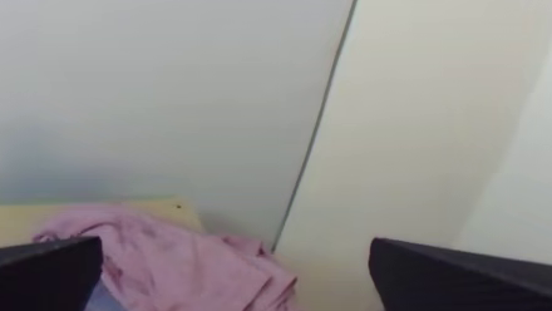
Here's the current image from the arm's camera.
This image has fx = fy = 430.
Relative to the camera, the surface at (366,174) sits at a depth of 100.4 centimetres.
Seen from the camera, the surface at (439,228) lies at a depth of 143.7 centimetres.
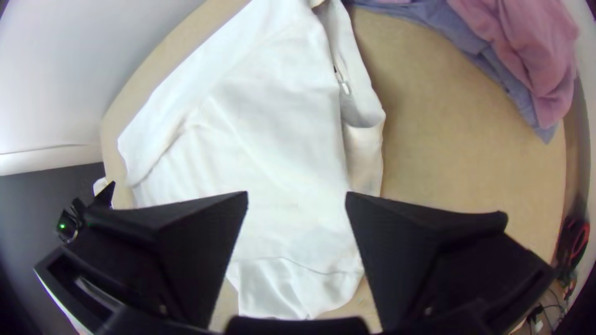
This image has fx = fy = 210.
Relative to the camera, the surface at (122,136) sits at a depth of 42.6 centimetres.
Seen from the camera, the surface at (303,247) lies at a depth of 24.6 centimetres.
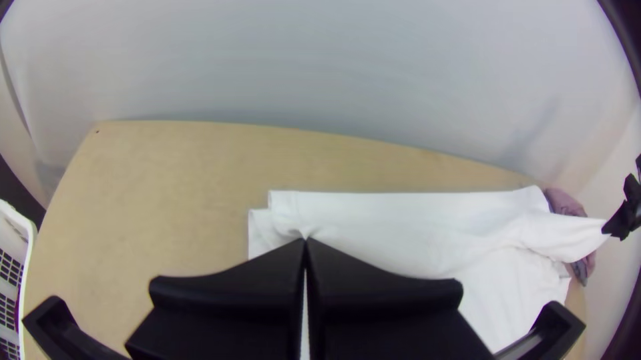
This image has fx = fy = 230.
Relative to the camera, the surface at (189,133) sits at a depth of 29.2 centimetres.
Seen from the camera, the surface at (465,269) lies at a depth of 21.9 centimetres.
